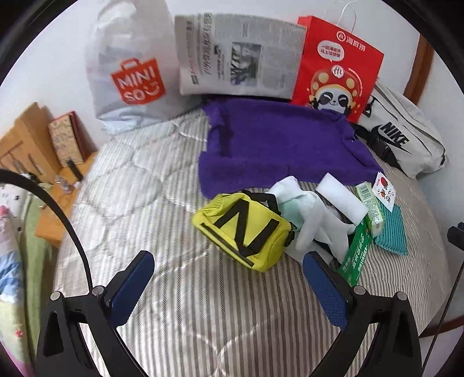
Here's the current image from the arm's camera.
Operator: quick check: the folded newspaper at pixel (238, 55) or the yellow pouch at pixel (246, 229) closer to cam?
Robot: The yellow pouch.
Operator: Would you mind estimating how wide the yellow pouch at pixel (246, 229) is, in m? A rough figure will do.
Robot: 0.11 m.
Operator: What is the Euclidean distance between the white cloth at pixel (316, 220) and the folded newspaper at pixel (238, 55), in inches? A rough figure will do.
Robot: 14 in.
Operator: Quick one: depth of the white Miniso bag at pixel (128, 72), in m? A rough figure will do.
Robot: 0.20 m.
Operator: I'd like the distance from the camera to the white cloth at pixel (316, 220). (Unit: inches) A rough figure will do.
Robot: 7 in.
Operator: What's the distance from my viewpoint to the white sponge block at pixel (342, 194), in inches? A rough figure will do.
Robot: 8 in.
